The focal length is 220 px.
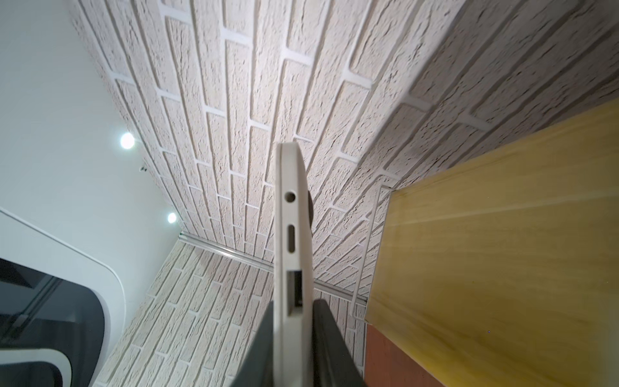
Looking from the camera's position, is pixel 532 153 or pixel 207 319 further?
pixel 207 319

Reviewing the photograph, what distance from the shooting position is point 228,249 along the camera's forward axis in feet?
3.608

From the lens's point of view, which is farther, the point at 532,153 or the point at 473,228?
the point at 473,228

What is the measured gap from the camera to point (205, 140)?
50.7 centimetres

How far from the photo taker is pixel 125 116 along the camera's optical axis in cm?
51.6

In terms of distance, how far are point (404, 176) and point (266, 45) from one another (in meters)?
0.332

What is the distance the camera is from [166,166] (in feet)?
2.120

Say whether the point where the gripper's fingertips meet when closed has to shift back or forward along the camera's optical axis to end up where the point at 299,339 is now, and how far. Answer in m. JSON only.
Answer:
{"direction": "back", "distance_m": 0.025}

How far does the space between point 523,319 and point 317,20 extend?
33.4 centimetres

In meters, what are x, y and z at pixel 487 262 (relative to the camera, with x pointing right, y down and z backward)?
(0.157, 0.056, -0.180)

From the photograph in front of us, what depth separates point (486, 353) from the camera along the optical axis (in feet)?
0.524

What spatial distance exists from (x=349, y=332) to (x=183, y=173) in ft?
3.111

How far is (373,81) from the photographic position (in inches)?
12.36

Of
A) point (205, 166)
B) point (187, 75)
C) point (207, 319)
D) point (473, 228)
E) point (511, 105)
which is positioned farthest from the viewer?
point (207, 319)

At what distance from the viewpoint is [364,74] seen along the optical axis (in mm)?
310

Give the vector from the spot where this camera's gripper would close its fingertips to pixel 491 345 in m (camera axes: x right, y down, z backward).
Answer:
(0.140, 0.055, -0.063)

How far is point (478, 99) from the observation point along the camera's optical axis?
297mm

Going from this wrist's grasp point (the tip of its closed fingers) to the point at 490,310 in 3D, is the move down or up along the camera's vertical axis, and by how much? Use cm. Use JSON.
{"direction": "down", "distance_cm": 3.6}

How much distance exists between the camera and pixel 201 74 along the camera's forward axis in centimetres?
37.7

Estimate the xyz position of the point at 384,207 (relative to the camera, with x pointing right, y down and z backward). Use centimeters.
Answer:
(20.7, 4.1, -52.5)

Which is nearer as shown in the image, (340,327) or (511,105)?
(511,105)

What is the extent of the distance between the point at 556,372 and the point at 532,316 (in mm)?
27

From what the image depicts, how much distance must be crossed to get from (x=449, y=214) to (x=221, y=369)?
996 millimetres

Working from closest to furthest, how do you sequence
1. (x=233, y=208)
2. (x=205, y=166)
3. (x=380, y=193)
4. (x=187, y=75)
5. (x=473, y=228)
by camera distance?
(x=473, y=228) < (x=187, y=75) < (x=380, y=193) < (x=205, y=166) < (x=233, y=208)

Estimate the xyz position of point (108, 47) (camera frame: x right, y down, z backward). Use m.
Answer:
(-0.337, -0.235, -0.384)

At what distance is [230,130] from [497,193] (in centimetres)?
43.5

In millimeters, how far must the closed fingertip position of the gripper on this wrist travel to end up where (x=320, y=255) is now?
779
